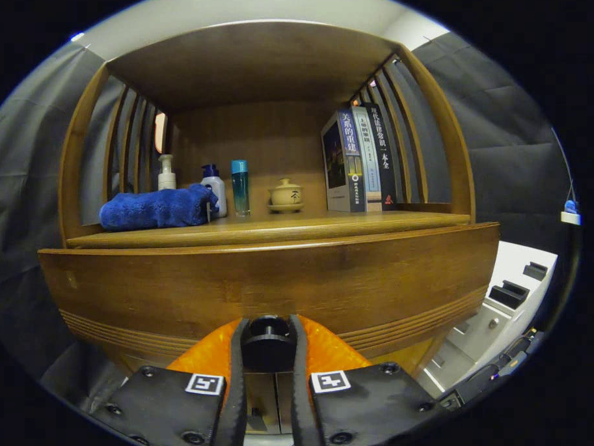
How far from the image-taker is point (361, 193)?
0.386 m

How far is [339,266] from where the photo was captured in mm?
154

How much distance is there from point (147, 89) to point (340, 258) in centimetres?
61.5

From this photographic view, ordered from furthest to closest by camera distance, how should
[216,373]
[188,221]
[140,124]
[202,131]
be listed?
[202,131], [140,124], [188,221], [216,373]

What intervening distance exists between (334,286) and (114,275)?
19.4 cm

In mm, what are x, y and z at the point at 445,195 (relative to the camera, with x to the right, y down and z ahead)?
(885, -190, 989)

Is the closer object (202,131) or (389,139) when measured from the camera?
(389,139)

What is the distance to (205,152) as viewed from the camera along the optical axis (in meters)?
0.538

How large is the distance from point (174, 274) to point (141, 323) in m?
0.084

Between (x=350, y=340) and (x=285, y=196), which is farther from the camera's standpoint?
(x=285, y=196)

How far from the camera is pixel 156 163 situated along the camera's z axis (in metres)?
0.458

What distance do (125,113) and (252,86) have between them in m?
0.347

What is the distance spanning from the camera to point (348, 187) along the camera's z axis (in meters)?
0.387

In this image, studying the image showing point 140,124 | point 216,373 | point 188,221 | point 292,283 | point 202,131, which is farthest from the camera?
point 202,131

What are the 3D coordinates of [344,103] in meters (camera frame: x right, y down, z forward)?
(0.167, -0.438, 0.555)

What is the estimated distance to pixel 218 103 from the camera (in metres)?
0.514

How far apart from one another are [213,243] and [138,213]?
6.95 inches

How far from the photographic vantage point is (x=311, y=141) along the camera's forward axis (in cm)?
56.1

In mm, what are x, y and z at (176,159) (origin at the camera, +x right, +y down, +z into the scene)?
(-355, -223, 529)

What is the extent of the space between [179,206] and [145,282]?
0.499 ft

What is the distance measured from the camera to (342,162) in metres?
0.404

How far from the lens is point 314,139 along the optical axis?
561 millimetres

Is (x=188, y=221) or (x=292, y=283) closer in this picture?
(x=292, y=283)
